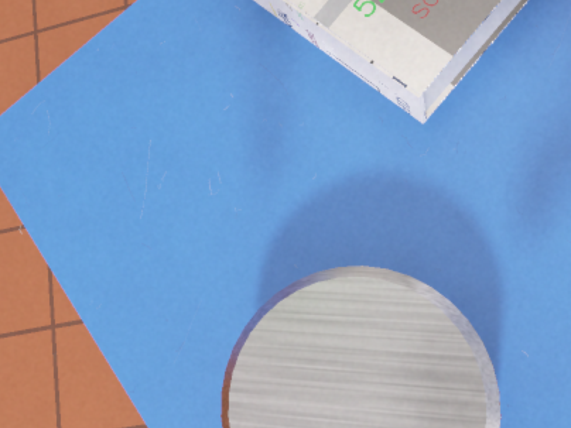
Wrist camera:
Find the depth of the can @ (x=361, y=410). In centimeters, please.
about 19.0 centimeters
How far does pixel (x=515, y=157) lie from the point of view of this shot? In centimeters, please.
about 23.1 centimeters
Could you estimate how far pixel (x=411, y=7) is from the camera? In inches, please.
about 9.0 inches
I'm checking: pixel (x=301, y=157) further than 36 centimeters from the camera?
no
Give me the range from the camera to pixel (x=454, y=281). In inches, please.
about 8.9 inches
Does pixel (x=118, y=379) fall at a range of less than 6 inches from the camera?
no
